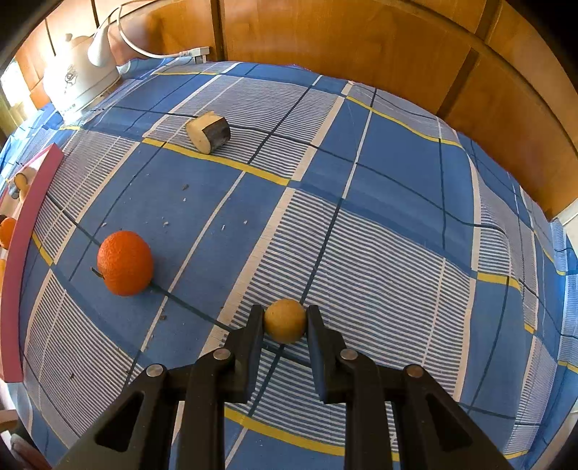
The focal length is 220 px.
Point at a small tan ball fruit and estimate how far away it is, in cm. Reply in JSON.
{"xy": [285, 320], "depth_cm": 10.8}
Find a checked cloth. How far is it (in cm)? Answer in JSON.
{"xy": [379, 187], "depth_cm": 16.4}
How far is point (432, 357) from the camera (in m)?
0.117
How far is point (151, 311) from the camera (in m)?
0.119
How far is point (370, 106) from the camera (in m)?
0.210
